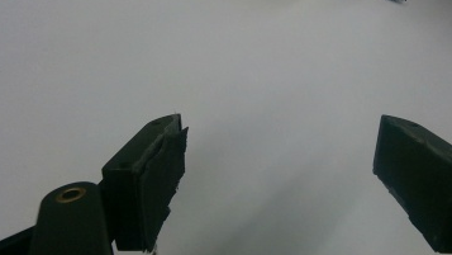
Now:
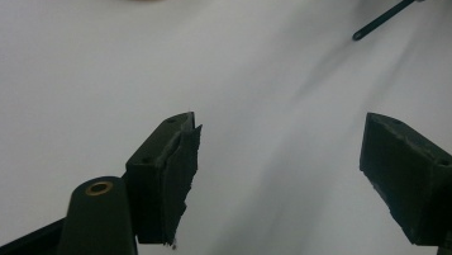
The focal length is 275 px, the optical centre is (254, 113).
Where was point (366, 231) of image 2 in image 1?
hidden
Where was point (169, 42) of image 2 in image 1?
[273, 21]
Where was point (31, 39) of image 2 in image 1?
out of view
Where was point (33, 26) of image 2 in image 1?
out of view
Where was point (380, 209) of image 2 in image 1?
hidden
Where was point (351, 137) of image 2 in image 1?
hidden
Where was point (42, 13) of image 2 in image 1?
out of view
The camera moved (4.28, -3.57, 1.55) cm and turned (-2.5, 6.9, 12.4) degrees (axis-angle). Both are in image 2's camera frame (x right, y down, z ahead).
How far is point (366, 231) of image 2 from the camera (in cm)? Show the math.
Same point in image 1: hidden, so can't triangulate
Depth ~ 16.7 cm
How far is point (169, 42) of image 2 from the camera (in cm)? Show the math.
Same point in image 1: (273, 21)
Lens distortion: small
Corrected for the turn = (273, 21) rotated by (2.5, -6.9, -12.4) degrees = (218, 9)
Parallax in x = 218 - 169 = 49 px
Pixels from centre = 218 - 254 = -36 px
Depth = (focal length * move right - pixels from centre * move ahead) / parallax = (275 * 4.28 - (-36) * 1.55) / 49 = (1177 - (-55.8)) / 49 = 1232.8 / 49 = 25.2 cm
